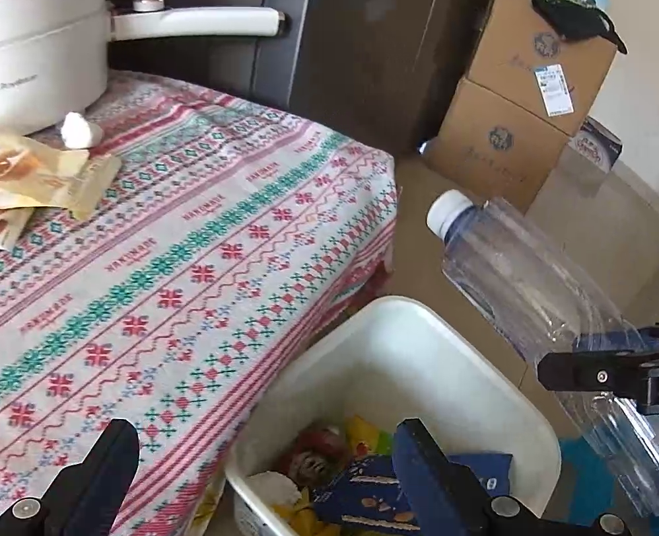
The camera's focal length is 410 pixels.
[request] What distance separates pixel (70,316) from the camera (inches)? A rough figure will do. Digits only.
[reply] 8
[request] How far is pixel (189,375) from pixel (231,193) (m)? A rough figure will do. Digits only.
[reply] 0.16
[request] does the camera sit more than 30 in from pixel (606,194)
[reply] yes
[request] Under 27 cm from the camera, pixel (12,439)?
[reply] yes
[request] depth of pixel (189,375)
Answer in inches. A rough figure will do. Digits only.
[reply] 8
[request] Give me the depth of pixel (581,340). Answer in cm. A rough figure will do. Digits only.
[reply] 18
